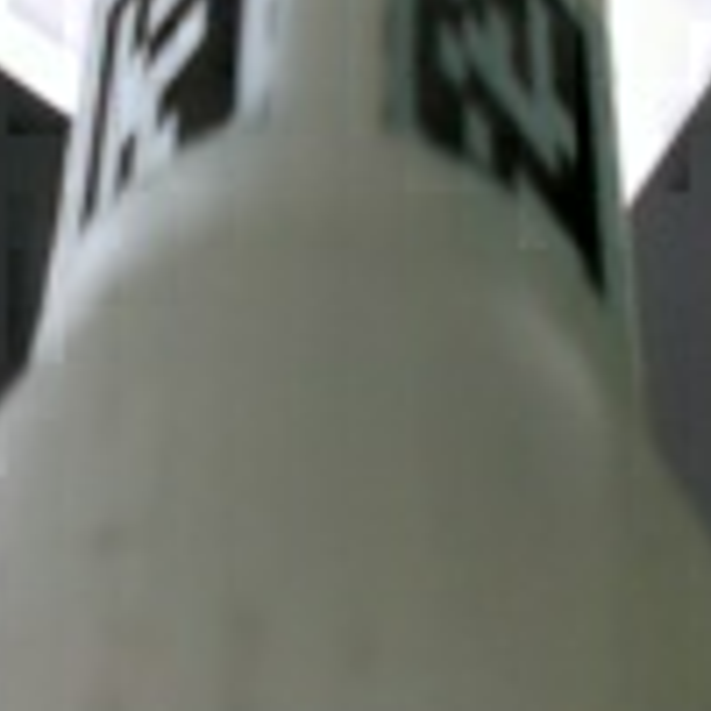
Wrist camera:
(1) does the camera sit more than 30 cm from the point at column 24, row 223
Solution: No.
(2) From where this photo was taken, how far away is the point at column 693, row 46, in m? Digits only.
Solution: 0.165
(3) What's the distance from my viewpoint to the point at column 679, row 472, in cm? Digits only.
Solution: 25.9
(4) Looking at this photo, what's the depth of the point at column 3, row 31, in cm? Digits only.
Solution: 16.0
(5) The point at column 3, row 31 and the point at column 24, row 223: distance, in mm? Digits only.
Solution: 67
